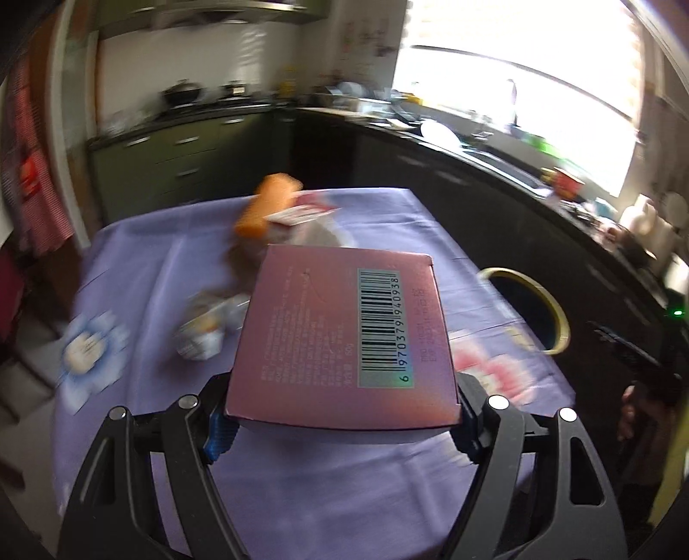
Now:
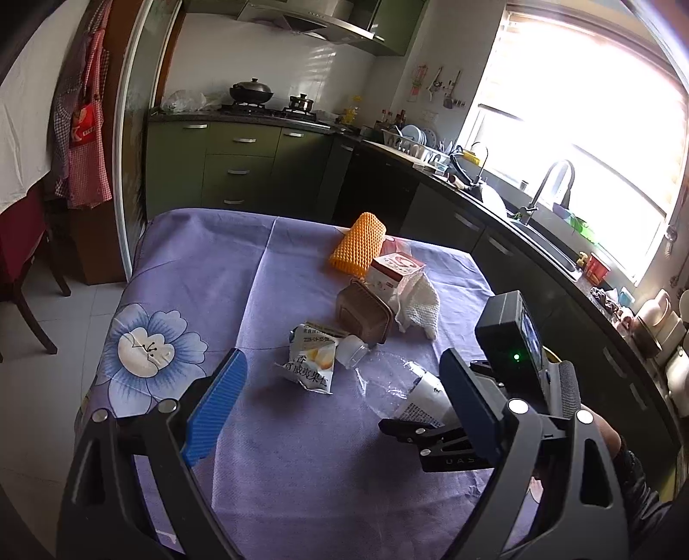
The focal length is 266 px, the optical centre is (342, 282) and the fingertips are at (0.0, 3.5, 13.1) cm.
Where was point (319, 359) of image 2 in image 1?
[201, 322]
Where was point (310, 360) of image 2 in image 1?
[194, 325]
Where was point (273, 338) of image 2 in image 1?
[176, 314]
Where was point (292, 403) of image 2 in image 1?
[188, 370]
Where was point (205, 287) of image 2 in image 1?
[128, 284]
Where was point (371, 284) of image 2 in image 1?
[272, 240]
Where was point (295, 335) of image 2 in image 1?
[189, 306]
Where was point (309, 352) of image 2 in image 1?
[197, 318]
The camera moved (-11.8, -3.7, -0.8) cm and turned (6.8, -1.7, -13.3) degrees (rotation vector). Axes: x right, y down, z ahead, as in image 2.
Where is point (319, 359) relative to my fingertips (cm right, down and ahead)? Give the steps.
In image 1: (201, 322)
Lens distortion: too large to triangulate
Depth ≈ 23.6 cm
Right of the camera ≈ -2.1 cm
Down from the camera ≈ 7.1 cm
Offset = (right, down, depth) − fingertips = (-2.1, 7.1, 23.6) − (0.0, 3.5, 13.1) = (-2.1, 3.6, 10.5) cm
Would closing now pinch that exact spot? no
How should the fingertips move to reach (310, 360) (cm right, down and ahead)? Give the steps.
In image 1: (194, 325)
Lens distortion: too large to triangulate
Depth ≈ 23.4 cm
Right of the camera ≈ -2.9 cm
Down from the camera ≈ 7.1 cm
Offset = (right, down, depth) − fingertips = (-2.9, 7.1, 23.4) − (0.0, 3.5, 13.1) = (-2.9, 3.6, 10.3) cm
Would closing now pinch that exact spot? no
